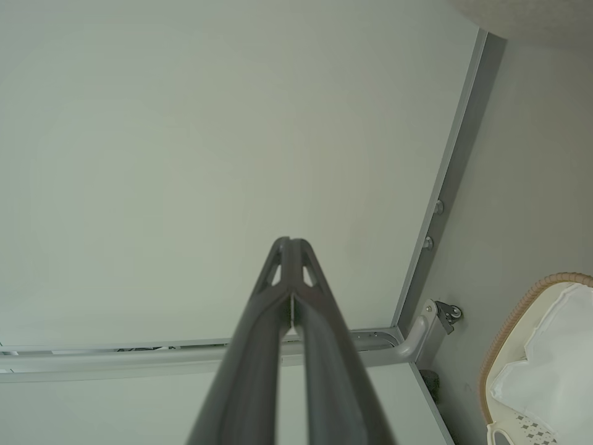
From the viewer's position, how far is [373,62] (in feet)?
1.851

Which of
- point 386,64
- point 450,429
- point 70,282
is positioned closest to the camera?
point 386,64

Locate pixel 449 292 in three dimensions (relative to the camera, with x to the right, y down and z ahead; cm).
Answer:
(39.2, 18.0, 79.1)

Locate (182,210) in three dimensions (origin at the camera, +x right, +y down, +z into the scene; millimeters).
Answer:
(-252, -26, 657)

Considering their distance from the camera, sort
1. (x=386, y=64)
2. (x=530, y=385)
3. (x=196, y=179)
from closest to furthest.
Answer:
(x=530, y=385)
(x=386, y=64)
(x=196, y=179)

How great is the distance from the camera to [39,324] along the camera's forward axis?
745 mm

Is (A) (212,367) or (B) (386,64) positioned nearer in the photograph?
(B) (386,64)

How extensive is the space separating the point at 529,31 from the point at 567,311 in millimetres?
341

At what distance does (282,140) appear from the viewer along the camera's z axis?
619 mm

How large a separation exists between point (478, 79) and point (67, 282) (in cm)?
104.4

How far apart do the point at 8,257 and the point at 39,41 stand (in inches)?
18.75

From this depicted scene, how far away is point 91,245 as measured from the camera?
65.8 centimetres

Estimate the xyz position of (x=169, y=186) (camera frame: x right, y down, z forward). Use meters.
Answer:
(-0.268, -0.076, 0.625)

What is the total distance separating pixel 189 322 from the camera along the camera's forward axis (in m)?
0.818

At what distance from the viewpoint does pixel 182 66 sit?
525mm

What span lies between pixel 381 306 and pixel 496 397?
0.445 meters

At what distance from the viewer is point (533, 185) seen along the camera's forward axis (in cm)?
54.4

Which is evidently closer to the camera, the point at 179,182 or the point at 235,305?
the point at 179,182

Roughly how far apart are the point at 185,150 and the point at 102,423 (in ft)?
2.053

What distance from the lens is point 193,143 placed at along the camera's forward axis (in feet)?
1.942

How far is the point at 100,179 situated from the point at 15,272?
0.341 m

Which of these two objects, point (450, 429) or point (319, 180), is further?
point (450, 429)

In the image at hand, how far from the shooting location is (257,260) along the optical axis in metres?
0.753
